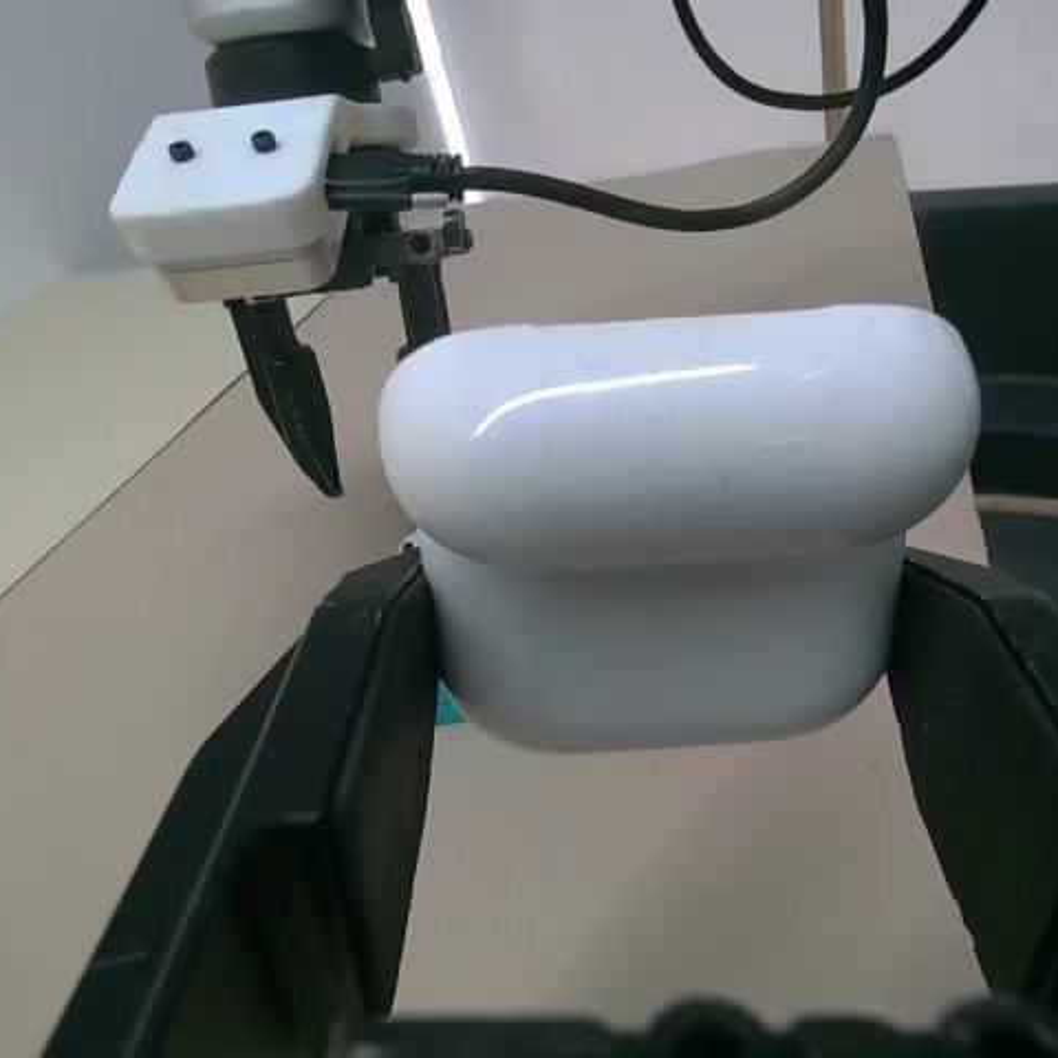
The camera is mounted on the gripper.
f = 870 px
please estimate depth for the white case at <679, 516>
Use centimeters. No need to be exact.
7 centimeters.
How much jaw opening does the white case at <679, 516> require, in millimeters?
47 millimeters.
